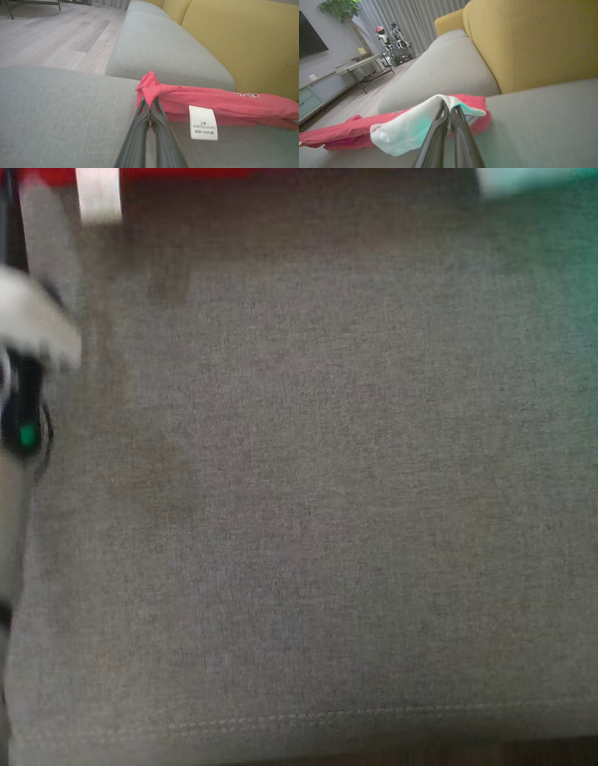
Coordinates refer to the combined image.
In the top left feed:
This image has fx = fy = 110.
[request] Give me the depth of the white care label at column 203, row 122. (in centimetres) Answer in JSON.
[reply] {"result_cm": 10.8}
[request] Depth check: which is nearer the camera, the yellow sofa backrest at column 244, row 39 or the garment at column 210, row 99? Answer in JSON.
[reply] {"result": "garment"}
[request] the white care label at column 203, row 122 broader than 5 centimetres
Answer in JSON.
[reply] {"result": false}
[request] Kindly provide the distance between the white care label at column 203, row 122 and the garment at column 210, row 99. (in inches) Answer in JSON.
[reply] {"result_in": 1.2}
